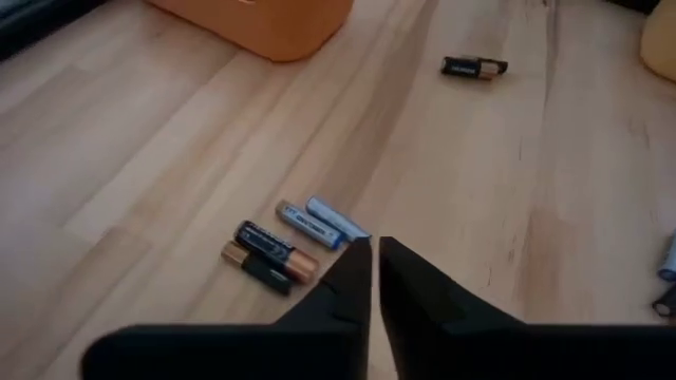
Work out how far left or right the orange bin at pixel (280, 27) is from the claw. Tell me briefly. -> 5.4 cm to the left, roughly.
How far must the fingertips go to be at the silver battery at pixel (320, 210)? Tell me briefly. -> I'd put it at 9.8 cm.
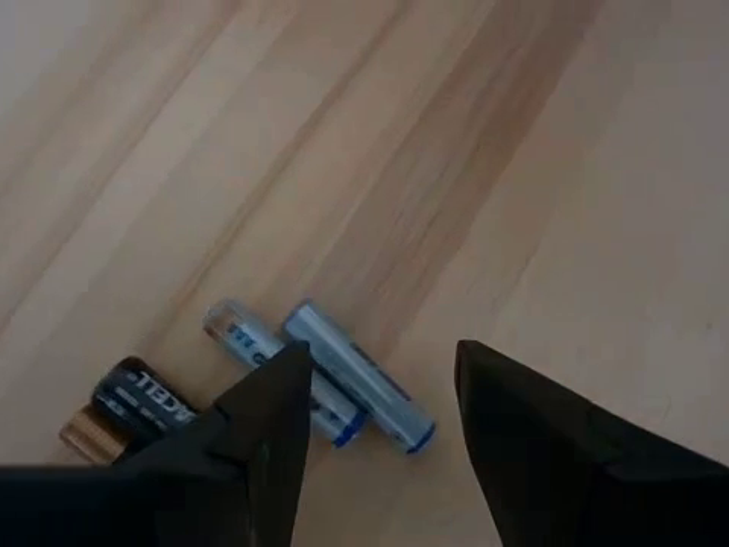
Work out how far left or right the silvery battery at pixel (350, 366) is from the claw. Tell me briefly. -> 0.7 cm to the left, roughly.
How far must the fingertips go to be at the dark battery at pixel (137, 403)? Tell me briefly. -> I'd put it at 5.3 cm.
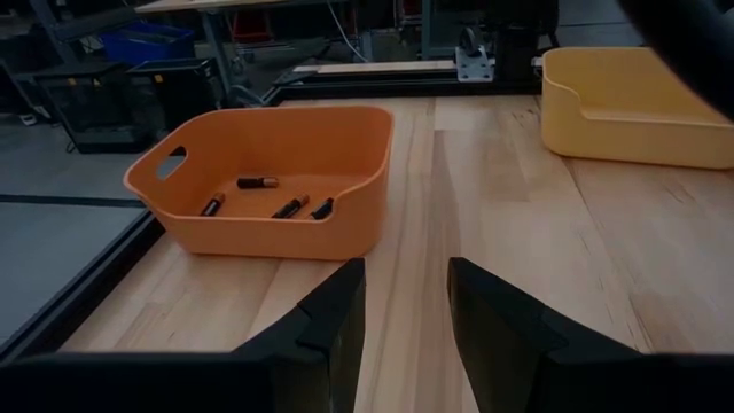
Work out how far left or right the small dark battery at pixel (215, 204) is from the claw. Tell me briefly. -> 16.3 cm to the left, roughly.
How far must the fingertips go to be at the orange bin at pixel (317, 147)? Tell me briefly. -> I'd put it at 28.7 cm.
